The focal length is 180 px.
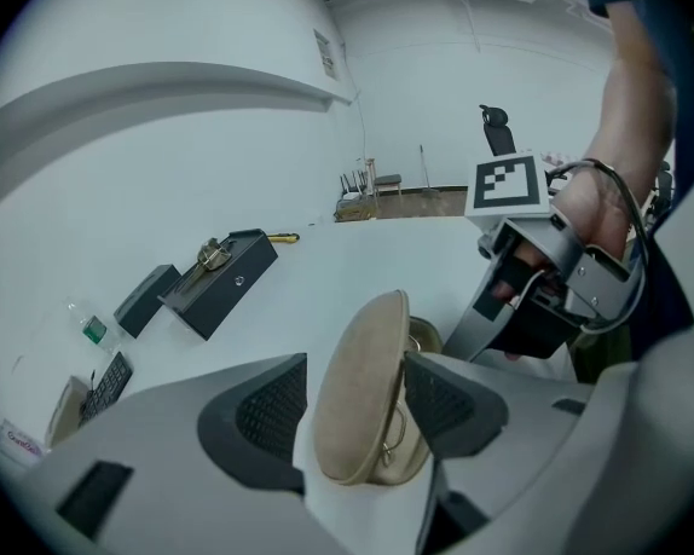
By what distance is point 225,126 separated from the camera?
2.063ft

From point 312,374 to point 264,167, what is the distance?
1128mm

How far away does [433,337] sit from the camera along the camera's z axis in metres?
0.170

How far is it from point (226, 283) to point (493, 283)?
38.4cm

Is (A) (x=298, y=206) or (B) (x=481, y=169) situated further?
(A) (x=298, y=206)

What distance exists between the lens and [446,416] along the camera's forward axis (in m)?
0.058

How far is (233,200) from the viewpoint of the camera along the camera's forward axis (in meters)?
0.769

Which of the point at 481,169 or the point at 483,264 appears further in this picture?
the point at 483,264

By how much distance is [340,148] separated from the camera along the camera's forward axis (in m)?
1.781

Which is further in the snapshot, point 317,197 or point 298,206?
point 317,197

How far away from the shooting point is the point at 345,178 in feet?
6.296

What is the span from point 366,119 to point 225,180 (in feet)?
7.047

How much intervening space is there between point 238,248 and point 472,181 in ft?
1.348

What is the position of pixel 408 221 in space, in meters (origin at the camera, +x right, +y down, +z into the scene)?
(0.144, -0.131, 0.405)

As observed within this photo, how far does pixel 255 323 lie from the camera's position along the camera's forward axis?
28.4 cm

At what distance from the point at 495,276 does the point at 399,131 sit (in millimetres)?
2643

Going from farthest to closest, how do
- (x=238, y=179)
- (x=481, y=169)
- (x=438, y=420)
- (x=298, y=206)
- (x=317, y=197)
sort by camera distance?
1. (x=317, y=197)
2. (x=298, y=206)
3. (x=238, y=179)
4. (x=481, y=169)
5. (x=438, y=420)

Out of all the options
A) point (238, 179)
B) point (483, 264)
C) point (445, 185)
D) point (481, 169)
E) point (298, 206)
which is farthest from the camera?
point (445, 185)

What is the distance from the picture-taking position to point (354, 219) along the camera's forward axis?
5.725 ft

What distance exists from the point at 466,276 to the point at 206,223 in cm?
91.0

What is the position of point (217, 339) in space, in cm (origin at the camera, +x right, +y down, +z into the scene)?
(-22.3, 10.8, 27.4)

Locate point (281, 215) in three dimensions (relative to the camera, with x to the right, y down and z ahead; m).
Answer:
(-0.424, -0.390, 1.096)

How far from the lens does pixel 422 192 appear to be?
2328 millimetres
